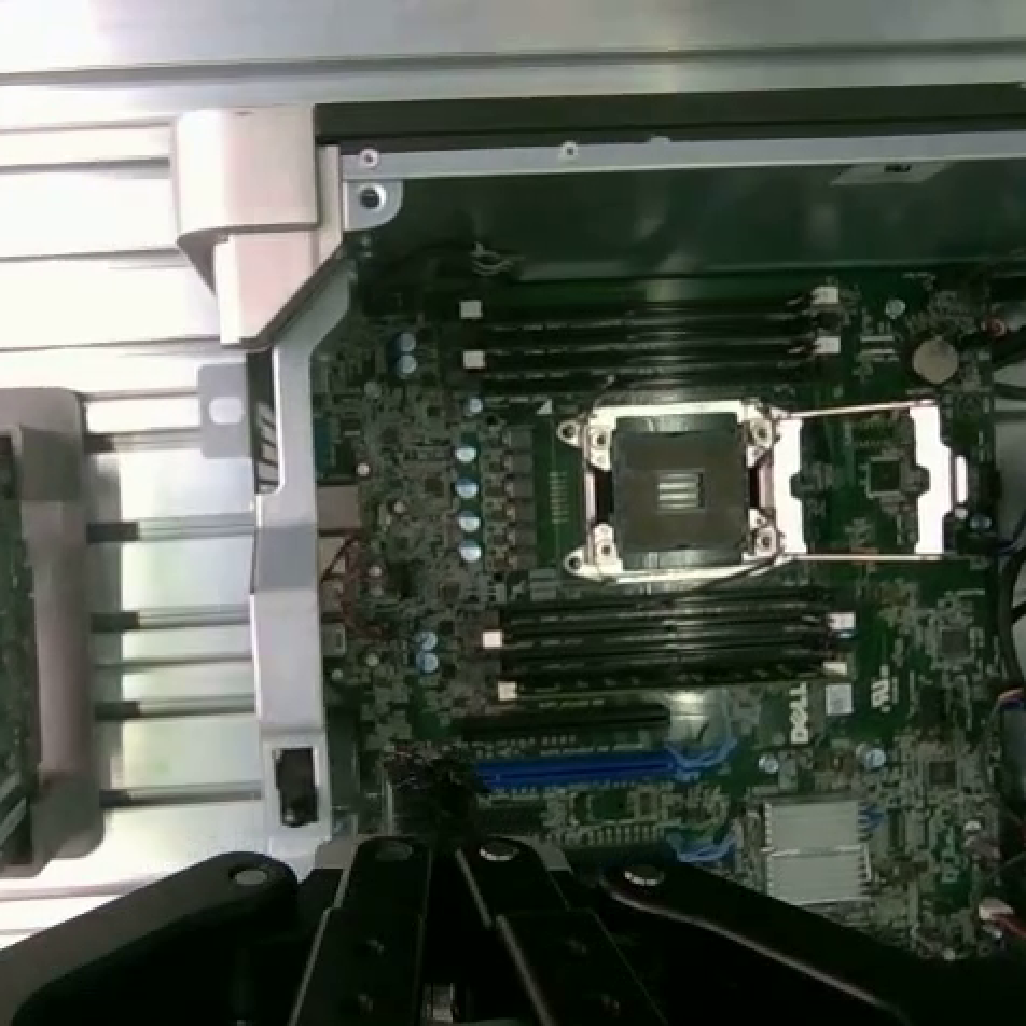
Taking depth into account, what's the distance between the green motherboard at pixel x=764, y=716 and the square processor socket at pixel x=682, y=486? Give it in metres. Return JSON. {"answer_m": 0.107}
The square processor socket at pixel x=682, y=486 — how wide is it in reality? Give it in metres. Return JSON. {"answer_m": 0.059}
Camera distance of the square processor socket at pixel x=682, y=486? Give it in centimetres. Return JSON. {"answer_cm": 36.2}
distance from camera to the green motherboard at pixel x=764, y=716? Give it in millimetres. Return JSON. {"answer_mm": 368}
